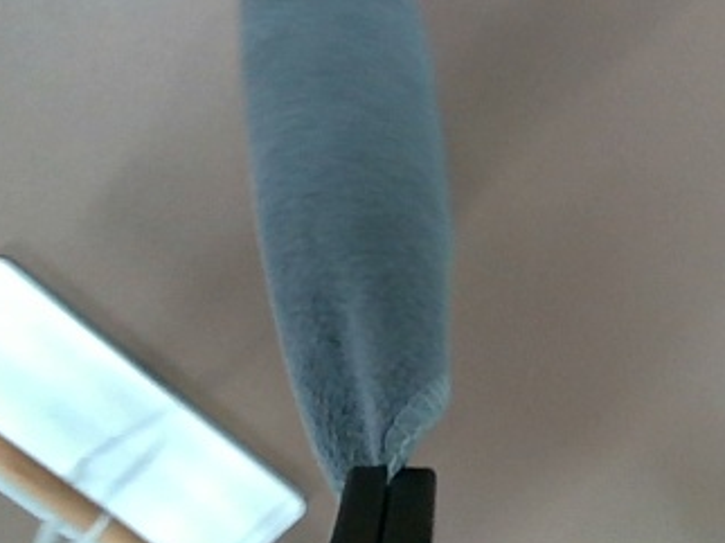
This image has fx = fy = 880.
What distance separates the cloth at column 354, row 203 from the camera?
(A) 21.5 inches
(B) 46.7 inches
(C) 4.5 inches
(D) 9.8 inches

D

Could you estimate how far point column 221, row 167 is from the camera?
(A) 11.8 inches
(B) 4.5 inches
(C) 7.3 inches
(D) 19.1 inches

D

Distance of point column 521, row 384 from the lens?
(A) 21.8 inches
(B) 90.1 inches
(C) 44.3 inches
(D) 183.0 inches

A

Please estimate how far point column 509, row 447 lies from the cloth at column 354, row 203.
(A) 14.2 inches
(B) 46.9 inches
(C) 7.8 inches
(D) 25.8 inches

A

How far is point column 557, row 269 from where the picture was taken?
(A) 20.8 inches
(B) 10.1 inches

A

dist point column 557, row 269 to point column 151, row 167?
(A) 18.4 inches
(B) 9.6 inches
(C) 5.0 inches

B

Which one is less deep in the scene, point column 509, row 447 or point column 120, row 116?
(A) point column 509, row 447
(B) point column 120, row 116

B

